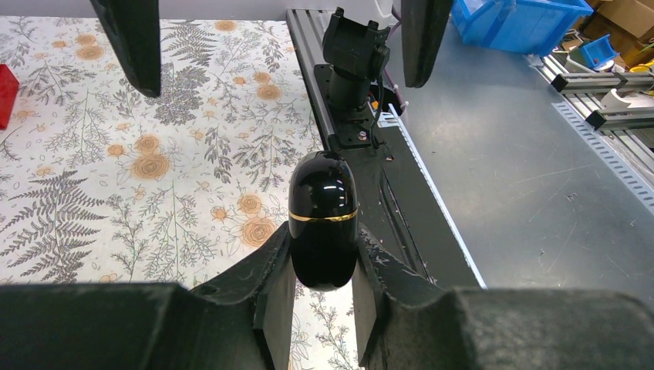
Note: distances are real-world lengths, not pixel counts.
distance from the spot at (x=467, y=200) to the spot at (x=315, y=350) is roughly 29.0 centimetres
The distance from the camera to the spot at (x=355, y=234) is 10.6 centimetres.
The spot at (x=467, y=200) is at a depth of 46.8 centimetres.
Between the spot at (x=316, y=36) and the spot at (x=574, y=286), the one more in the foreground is the spot at (x=574, y=286).
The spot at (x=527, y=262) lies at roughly 42.0 centimetres from the camera.
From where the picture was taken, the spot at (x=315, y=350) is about 32.8 centimetres away.
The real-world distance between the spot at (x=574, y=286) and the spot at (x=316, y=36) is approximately 60.1 centimetres.
